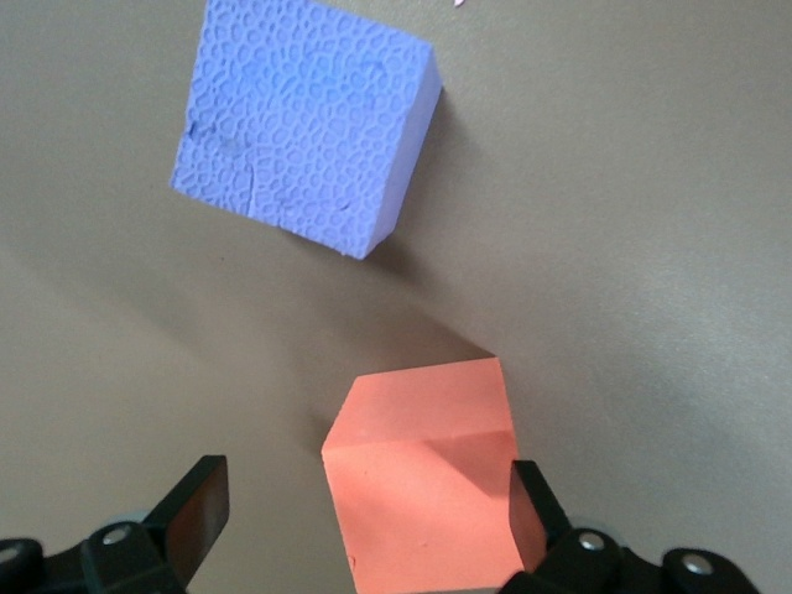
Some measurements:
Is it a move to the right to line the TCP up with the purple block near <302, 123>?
No.
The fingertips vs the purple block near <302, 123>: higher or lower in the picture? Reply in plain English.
In the picture, the fingertips appear lower than the purple block near <302, 123>.
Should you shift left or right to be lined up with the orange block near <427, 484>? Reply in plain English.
The side of the gripper that the orange block near <427, 484> is on is the right.
